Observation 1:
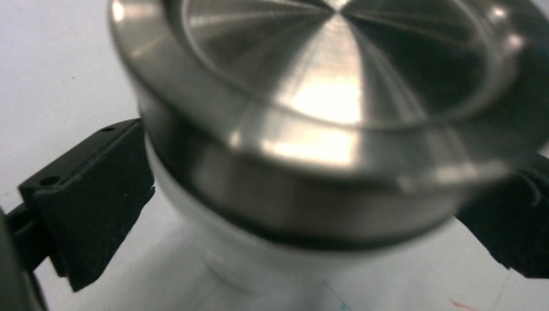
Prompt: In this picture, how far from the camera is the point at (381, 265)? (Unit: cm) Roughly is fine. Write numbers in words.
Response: Thirteen centimetres

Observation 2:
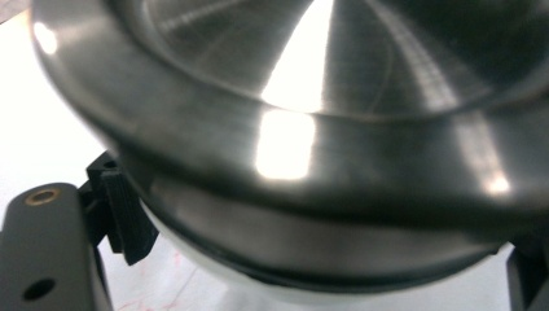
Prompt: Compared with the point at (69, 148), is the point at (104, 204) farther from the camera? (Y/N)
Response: N

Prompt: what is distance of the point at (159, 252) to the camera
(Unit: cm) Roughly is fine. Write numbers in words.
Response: Nineteen centimetres

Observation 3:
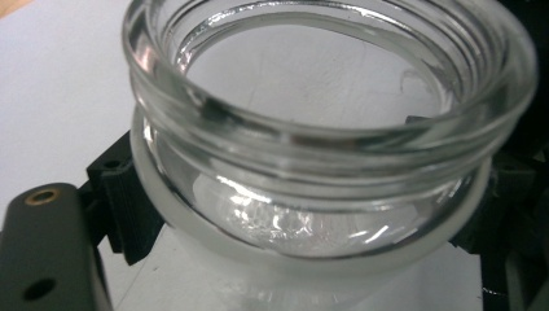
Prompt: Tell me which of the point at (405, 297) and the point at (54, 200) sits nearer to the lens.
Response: The point at (54, 200)

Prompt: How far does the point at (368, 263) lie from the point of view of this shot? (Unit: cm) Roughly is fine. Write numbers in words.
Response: Seven centimetres

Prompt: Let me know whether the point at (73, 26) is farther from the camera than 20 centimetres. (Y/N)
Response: Y

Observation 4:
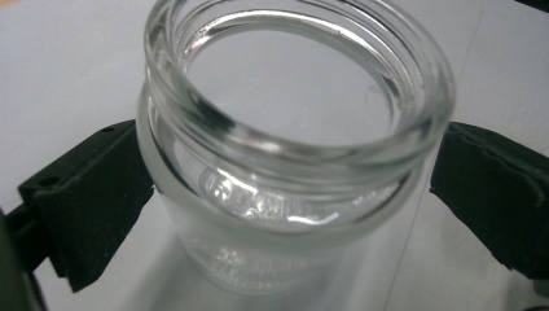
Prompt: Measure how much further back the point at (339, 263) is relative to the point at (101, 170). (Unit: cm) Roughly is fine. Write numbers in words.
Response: Seven centimetres

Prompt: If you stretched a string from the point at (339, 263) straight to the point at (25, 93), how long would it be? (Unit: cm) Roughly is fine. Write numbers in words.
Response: Nineteen centimetres

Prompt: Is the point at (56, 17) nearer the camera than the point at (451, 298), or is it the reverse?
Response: The point at (451, 298)

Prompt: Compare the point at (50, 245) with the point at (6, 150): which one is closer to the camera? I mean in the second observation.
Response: The point at (50, 245)

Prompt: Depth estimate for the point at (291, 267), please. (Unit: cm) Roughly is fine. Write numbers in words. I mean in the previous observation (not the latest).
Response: Seven centimetres

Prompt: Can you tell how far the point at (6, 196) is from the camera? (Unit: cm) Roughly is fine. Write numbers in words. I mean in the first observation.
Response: Thirteen centimetres

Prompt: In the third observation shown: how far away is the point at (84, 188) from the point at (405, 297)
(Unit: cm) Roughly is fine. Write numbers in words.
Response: Eighteen centimetres

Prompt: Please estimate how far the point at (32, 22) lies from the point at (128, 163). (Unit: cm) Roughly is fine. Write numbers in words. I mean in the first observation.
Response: Eighteen centimetres

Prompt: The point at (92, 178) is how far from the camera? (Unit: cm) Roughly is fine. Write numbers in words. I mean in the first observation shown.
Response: Six centimetres

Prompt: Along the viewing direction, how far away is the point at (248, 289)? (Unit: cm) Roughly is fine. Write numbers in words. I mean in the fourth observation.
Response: Eleven centimetres

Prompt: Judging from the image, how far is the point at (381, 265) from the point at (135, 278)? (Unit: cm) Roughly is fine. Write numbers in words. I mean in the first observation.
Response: Eleven centimetres

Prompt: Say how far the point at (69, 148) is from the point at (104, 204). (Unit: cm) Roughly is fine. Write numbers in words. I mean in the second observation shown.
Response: Twenty centimetres

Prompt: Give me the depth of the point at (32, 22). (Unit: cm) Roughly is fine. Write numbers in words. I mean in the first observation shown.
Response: Eighteen centimetres

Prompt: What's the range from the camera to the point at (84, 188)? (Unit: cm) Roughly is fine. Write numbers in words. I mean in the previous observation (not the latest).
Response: Eight centimetres

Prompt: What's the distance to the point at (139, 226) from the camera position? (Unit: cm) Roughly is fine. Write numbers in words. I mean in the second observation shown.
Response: Eight centimetres

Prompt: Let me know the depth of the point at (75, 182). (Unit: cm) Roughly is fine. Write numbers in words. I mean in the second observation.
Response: Twenty-two centimetres

